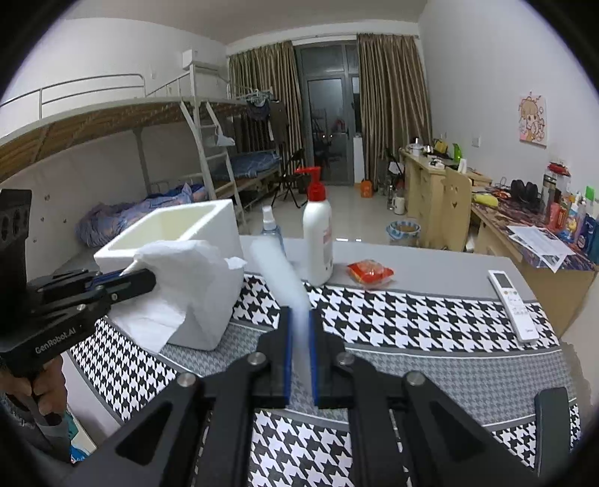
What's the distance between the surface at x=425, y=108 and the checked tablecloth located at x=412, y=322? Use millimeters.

3698 millimeters.

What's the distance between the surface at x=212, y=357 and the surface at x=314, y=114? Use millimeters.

3979 millimeters.

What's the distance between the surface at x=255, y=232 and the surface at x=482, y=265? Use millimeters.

2245 millimeters.

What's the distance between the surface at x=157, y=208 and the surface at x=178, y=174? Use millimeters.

1550 millimeters.

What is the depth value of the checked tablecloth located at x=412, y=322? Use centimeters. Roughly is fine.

30 centimeters.

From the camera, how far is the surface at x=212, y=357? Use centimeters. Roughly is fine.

28 centimeters.

